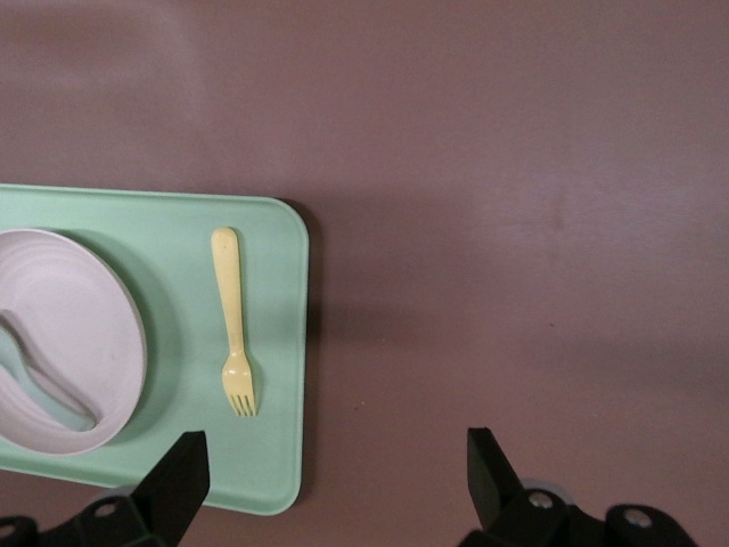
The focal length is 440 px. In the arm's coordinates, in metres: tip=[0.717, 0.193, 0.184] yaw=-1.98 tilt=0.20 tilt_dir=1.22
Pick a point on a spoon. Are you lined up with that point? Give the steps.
Spoon: pixel (14, 358)
Going straight down, the gripper lands at: (397, 323)
Offset right in the picture ≈ -0.333 m
Offset up in the picture ≈ -0.036 m
Picture right, in the arm's axes = (cos(yaw), sin(yaw)) = (cos(-1.98), sin(-1.98)) = (-0.398, -0.917)
Picture up, in the arm's axes = (-sin(yaw), cos(yaw)) = (0.917, -0.398)
Move = offset right · picture right + offset up · picture up = -0.333 · (-0.398, -0.917) + (-0.036) · (0.917, -0.398) = (0.100, 0.320) m
Goal = tip + move = (0.717, 0.193) + (0.100, 0.320) = (0.817, 0.513) m
Distance to move = √(0.100² + 0.320²) = 0.335 m
Lined up (within 0.02 m)? 0.335 ≥ 0.02, so no
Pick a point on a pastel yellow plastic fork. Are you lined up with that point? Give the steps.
Pastel yellow plastic fork: pixel (226, 255)
Going straight down, the gripper lands at: (397, 323)
Offset right in the picture ≈ -0.136 m
Offset up in the picture ≈ 0.052 m
Picture right, in the arm's axes = (cos(yaw), sin(yaw)) = (cos(-1.98), sin(-1.98)) = (-0.398, -0.917)
Picture up, in the arm's axes = (-sin(yaw), cos(yaw)) = (0.917, -0.398)
Move = offset right · picture right + offset up · picture up = -0.136 · (-0.398, -0.917) + 0.052 · (0.917, -0.398) = (0.102, 0.104) m
Goal = tip + move = (0.717, 0.193) + (0.102, 0.104) = (0.819, 0.297) m
Distance to move = √(0.102² + 0.104²) = 0.146 m
Lined up (within 0.02 m)? 0.146 ≥ 0.02, so no
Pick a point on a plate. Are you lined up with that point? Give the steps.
Plate: pixel (66, 304)
Going straight down, the gripper lands at: (397, 323)
Offset right in the picture ≈ -0.290 m
Offset up in the picture ≈ 0.010 m
Picture right, in the arm's axes = (cos(yaw), sin(yaw)) = (cos(-1.98), sin(-1.98)) = (-0.398, -0.917)
Picture up, in the arm's axes = (-sin(yaw), cos(yaw)) = (0.917, -0.398)
Move = offset right · picture right + offset up · picture up = -0.290 · (-0.398, -0.917) + 0.010 · (0.917, -0.398) = (0.125, 0.262) m
Goal = tip + move = (0.717, 0.193) + (0.125, 0.262) = (0.842, 0.455) m
Distance to move = √(0.125² + 0.262²) = 0.290 m
Lined up (within 0.02 m)? 0.290 ≥ 0.02, so no
